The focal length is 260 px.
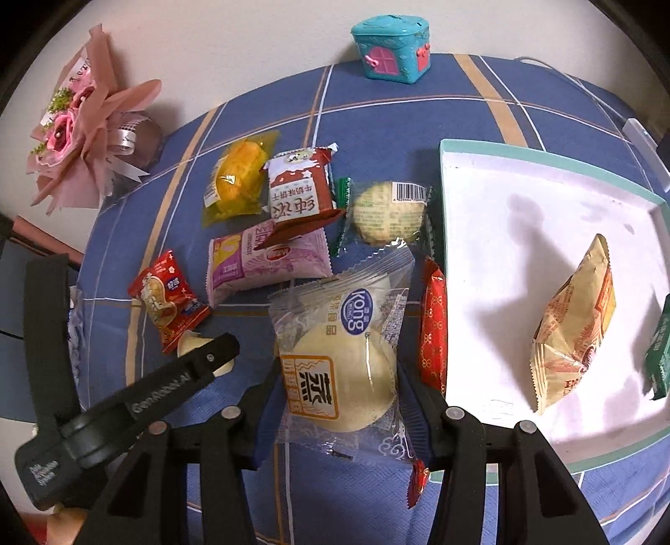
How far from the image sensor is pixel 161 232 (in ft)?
0.903

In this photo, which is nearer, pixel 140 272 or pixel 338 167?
pixel 338 167

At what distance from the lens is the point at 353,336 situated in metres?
0.101

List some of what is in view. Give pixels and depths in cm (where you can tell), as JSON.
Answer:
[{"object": "white tray", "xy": [503, 147], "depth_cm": 14.6}, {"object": "teal house-shaped box", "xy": [392, 46]}, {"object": "beige snack bag", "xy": [574, 327]}, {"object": "red pack", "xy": [434, 331]}, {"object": "green-wrapped round cake", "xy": [387, 212], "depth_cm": 16.7}, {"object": "green packet", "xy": [660, 352]}]

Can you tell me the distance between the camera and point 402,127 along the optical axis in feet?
0.681

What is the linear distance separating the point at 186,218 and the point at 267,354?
0.205 metres

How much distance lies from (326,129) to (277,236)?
163mm

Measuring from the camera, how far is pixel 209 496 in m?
0.041

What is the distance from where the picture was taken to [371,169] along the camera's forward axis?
20.3 cm

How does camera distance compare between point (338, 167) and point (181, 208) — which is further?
point (181, 208)

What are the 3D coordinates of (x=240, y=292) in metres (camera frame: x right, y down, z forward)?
(-0.084, -0.002, 0.208)

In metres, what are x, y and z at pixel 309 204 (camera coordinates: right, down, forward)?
(-0.019, -0.056, 0.152)

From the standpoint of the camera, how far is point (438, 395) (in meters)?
0.085

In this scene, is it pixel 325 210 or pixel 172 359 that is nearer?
pixel 325 210

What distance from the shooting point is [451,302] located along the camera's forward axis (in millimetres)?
157

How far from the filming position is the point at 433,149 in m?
0.192

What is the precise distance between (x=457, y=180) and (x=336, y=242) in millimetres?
111

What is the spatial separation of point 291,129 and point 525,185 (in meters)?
0.251
